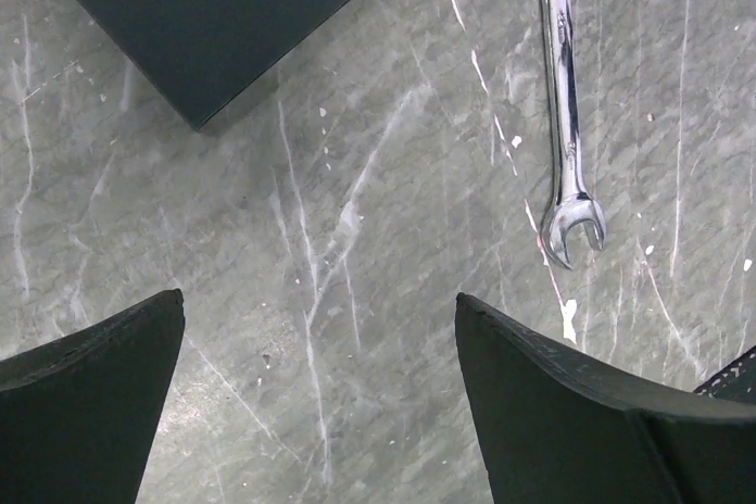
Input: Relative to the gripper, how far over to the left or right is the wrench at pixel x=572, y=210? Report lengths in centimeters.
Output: 16.1 cm right
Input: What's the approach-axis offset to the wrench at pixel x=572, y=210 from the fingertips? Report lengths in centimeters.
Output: approx. 13.5 cm
